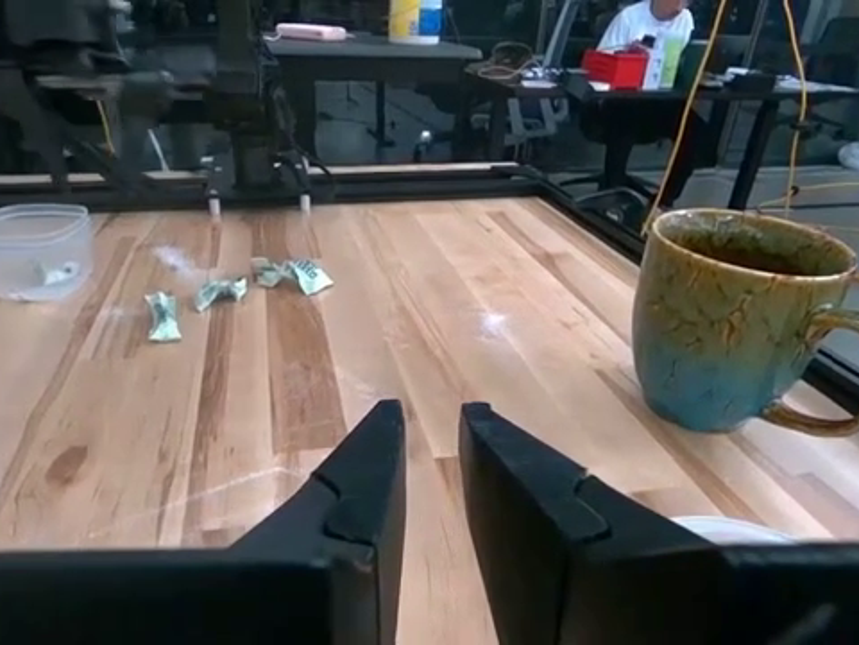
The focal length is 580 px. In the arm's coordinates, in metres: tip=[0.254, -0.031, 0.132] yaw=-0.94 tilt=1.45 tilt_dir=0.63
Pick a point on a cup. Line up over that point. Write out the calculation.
Cup: pixel (745, 275)
Where the gripper would land: below the picture
Error right in the picture ≈ 0.165 m
Error up in the picture ≈ 0.170 m
Picture right, in the arm's axes = (cos(yaw), sin(yaw)) = (cos(-0.94), sin(-0.94)) = (0.590, -0.808)
Picture up, in the arm's axes = (-sin(yaw), cos(yaw)) = (0.808, 0.590)
Move = error right · picture right + error up · picture up = 0.165 · (0.590, -0.808) + 0.170 · (0.808, 0.590) = (0.235, -0.033) m
Goal = tip + move = (0.254, -0.031) + (0.235, -0.033) = (0.489, -0.064) m
Distance to move = √(0.235² + (-0.033)²) = 0.237 m
Lined up to begin with (within 0.02 m)? 0.237 ≥ 0.02, so no
